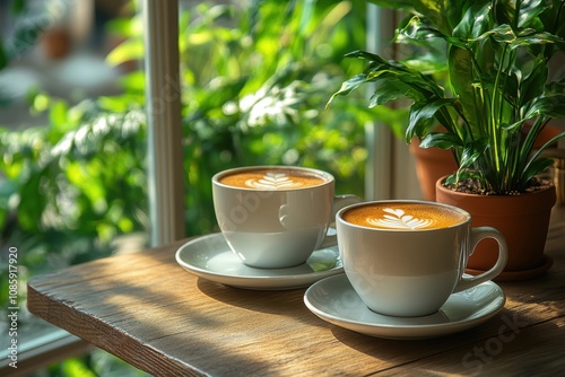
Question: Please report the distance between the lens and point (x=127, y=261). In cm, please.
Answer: 121.2

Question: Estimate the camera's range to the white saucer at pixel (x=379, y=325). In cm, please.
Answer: 99.3

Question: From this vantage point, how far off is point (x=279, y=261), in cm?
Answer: 113.2

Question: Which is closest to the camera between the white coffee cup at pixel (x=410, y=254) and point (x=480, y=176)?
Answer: white coffee cup at pixel (x=410, y=254)

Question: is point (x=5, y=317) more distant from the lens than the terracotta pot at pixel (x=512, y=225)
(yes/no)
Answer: Yes.

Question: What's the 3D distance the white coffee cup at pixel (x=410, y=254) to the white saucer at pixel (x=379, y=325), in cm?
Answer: 5.6

